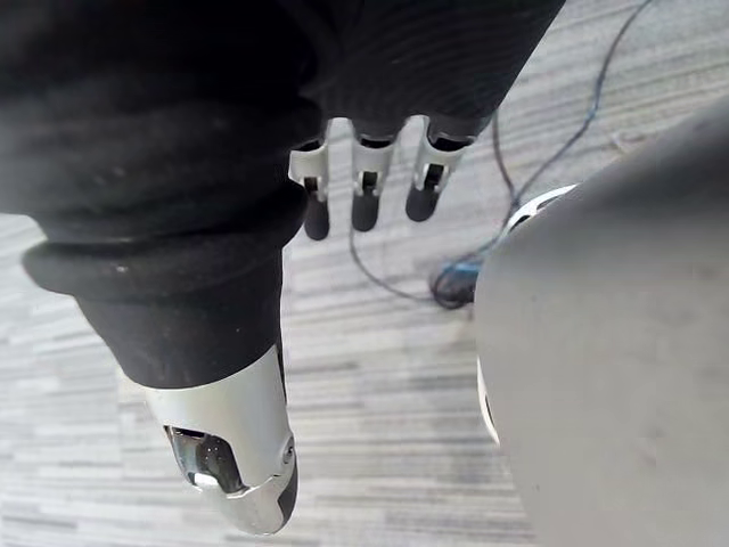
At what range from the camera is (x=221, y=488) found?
3.39 inches

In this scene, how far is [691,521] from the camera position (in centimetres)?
7.8

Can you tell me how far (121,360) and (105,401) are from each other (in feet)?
2.99

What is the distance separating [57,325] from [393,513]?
0.88 metres

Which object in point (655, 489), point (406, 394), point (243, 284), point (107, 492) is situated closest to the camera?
point (243, 284)

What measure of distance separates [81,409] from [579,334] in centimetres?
102.2

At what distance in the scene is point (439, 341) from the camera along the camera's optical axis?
53.9cm

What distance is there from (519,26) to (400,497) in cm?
60.4

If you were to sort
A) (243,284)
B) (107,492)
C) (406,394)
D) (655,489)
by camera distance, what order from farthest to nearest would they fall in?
(107,492) → (406,394) → (655,489) → (243,284)

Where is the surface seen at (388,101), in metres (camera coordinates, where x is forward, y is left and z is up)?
(0.087, -0.008, 0.046)

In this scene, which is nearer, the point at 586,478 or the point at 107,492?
the point at 586,478

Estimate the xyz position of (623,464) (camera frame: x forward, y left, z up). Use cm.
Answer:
(9.2, -7.1, -4.8)

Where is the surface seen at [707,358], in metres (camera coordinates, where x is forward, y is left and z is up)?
(0.074, -0.076, -0.016)

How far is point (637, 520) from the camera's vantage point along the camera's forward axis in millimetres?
89

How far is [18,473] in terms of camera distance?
2.745 ft

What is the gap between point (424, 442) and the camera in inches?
20.93

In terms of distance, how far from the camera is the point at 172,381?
0.07m

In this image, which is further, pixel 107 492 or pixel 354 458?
pixel 107 492

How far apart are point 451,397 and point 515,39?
517 millimetres

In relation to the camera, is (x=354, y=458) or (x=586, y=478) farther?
(x=354, y=458)

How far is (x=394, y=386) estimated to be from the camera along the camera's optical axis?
21.84 inches

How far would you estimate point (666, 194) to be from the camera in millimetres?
83

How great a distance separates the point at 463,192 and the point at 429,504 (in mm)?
485
